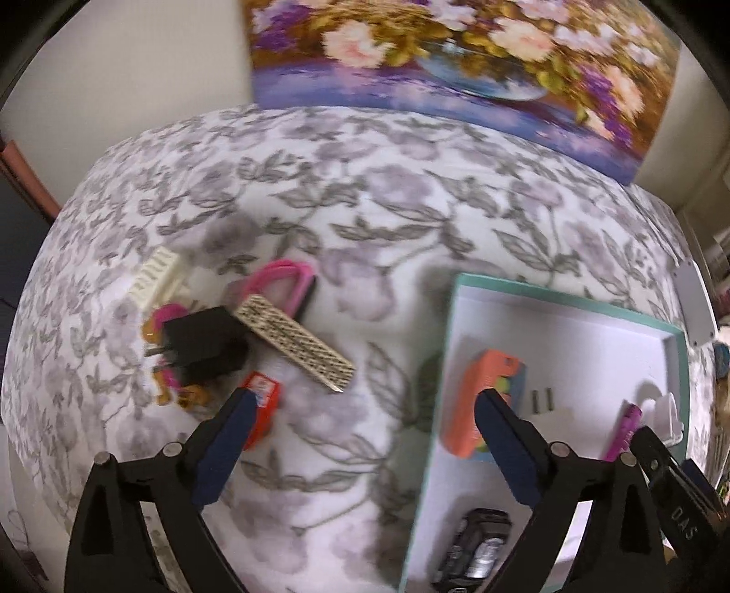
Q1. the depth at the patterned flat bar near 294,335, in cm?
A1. 16.4

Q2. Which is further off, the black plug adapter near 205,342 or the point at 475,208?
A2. point at 475,208

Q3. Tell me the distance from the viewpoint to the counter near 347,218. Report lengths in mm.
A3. 227

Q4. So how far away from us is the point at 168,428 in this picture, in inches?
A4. 6.6

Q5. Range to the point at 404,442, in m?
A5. 0.164

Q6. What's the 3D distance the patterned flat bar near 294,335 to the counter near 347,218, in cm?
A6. 11.6

